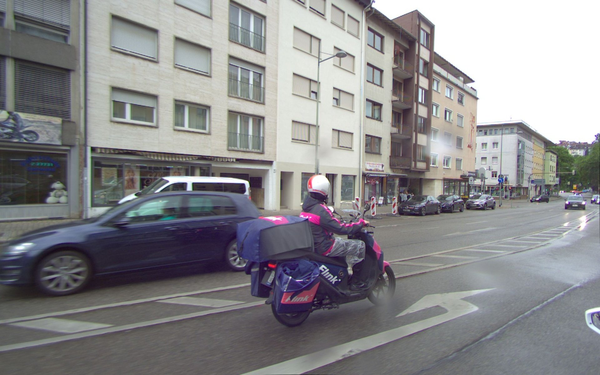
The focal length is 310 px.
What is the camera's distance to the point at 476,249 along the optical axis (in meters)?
7.98

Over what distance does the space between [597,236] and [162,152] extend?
1805 centimetres

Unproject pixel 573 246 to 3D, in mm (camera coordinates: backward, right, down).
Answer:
(-8800, 7756, 1565)

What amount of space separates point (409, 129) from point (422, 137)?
348 centimetres

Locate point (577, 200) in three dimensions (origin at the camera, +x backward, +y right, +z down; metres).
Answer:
(-36.21, 32.43, 1.24)

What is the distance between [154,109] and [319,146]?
36.6ft

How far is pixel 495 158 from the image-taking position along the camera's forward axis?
65.5 m

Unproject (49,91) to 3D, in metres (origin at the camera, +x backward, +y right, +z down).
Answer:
(-11.84, -9.74, -3.62)

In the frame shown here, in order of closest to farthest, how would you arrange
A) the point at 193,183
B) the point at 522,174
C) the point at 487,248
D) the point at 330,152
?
the point at 487,248
the point at 193,183
the point at 330,152
the point at 522,174

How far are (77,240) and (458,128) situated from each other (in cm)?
4540

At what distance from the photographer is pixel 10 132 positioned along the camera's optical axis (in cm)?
1092

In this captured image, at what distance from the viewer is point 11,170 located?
56.3 ft

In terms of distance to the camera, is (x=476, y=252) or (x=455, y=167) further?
(x=455, y=167)

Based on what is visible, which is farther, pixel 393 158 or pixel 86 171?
pixel 393 158

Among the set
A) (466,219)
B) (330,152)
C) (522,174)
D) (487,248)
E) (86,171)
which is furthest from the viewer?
(522,174)

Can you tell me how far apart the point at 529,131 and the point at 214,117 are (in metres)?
85.7

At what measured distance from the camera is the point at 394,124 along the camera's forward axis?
3056 cm

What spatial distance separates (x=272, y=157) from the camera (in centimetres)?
1929

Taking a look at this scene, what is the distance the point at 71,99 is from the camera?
12.2 meters

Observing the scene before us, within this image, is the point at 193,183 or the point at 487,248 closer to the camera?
the point at 487,248

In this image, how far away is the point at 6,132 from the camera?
1082 cm

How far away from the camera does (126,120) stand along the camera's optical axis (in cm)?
1351

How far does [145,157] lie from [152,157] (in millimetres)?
316
